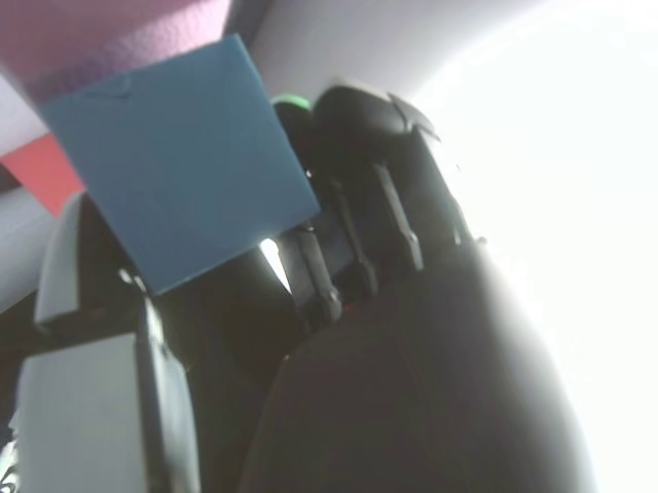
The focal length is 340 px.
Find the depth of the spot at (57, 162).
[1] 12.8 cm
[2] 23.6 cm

2

